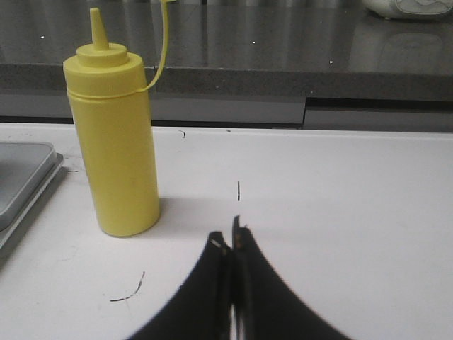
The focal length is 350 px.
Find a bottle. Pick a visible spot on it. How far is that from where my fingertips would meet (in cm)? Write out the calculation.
Where the fingertips would meet: at (233, 257), depth: about 11.7 cm
Bottle: at (104, 76), depth: about 26.5 cm
Forward = object depth - fingertip depth = 26.5 - 11.7 = 14.8 cm
Right of the fingertips: about -9.4 cm
Down from the fingertips: about -9.7 cm
Total distance = sqrt(forward^2 + right^2 + down^2) = sqrt(14.8^2 + (-9.4)^2 + (-9.7)^2) = 20.0 cm
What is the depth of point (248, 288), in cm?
7.8
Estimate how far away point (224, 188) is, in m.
0.415
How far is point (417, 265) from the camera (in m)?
0.318
